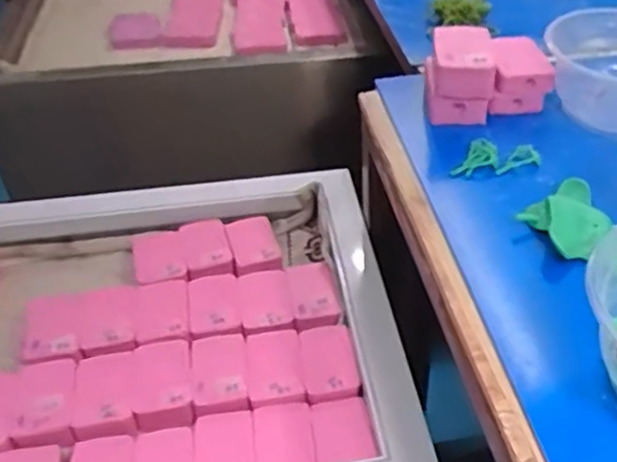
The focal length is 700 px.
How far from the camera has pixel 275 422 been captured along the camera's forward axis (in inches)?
22.03

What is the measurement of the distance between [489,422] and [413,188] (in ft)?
0.564

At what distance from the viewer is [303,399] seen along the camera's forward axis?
0.569 meters

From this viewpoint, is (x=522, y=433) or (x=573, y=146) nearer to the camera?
(x=522, y=433)

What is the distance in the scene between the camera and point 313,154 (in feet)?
3.160

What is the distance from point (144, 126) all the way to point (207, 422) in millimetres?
489

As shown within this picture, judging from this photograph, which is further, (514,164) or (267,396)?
(267,396)

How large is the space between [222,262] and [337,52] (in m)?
0.367

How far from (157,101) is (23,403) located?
0.446 meters

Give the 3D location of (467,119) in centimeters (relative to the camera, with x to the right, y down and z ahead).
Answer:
(13.0, -9.1, 56.2)

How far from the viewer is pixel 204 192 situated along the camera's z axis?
0.758 meters

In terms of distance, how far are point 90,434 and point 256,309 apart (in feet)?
0.553

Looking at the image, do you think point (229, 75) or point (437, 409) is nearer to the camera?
point (229, 75)

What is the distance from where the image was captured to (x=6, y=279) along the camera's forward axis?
0.716m

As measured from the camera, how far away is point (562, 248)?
42.3 centimetres

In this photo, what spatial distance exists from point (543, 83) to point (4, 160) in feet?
2.474

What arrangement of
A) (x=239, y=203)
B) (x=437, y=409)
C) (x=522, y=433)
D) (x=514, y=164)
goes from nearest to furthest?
(x=522, y=433) < (x=514, y=164) < (x=239, y=203) < (x=437, y=409)

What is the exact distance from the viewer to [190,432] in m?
0.557

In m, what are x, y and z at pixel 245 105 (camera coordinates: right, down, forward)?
(-0.080, -0.161, 0.904)

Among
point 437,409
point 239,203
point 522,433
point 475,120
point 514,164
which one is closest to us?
point 522,433

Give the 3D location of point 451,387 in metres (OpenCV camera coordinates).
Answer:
(0.228, 0.250, 1.097)

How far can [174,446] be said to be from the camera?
1.818 feet

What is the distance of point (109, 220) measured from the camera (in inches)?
28.90
